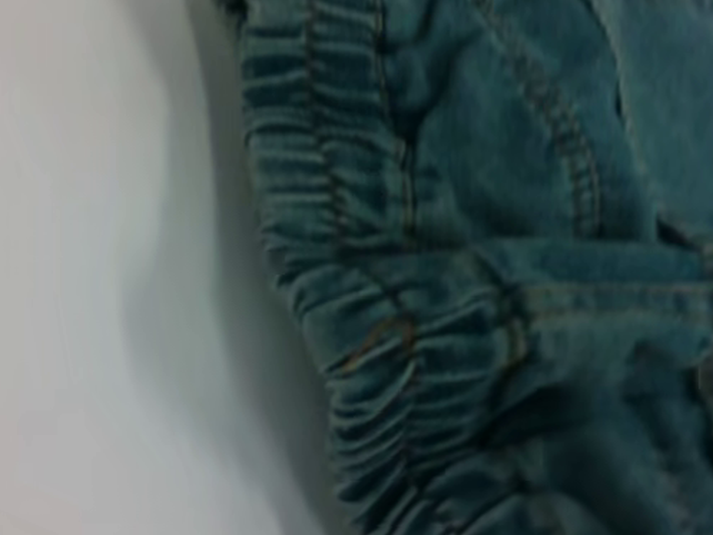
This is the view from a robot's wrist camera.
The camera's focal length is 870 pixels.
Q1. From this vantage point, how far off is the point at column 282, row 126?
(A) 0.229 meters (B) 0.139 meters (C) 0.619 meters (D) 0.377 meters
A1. (A)

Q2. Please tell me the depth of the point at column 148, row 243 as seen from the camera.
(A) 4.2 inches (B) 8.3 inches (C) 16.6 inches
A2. (B)

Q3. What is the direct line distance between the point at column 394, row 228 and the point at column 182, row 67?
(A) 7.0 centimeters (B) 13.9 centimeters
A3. (A)

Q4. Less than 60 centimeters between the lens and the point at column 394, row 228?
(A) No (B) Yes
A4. (B)

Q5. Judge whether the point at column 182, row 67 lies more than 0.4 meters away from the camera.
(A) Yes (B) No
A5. (B)

